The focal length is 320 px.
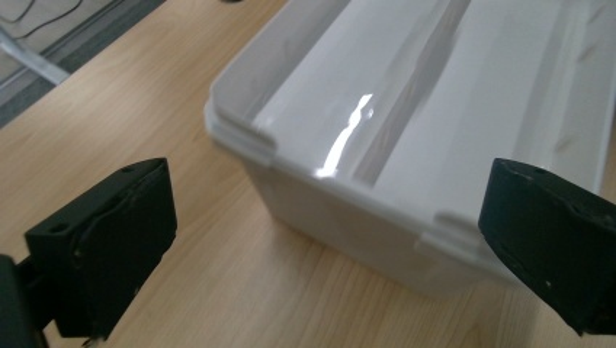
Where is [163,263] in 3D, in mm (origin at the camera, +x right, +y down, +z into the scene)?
(-120, 74, 261)

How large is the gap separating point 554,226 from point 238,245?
23.1cm

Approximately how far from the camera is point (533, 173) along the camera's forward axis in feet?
0.244

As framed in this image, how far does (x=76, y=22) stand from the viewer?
147.3 cm

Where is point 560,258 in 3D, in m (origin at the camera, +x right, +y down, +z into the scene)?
(0.053, 0.018, 0.066)

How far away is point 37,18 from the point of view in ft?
4.885

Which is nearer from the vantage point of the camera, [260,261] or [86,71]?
[260,261]

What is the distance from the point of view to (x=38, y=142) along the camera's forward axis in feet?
1.104

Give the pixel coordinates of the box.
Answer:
[406, 137]

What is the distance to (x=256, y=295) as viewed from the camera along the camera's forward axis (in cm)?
24.3

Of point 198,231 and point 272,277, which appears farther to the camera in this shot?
point 198,231

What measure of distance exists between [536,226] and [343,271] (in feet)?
0.620

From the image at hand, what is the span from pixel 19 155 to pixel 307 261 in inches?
12.79

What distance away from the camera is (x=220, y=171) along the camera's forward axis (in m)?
0.301

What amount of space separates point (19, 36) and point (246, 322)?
1.912 m

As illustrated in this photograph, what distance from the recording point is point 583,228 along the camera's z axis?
0.061m

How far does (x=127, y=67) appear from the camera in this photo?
38.9cm

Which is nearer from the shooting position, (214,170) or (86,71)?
(214,170)
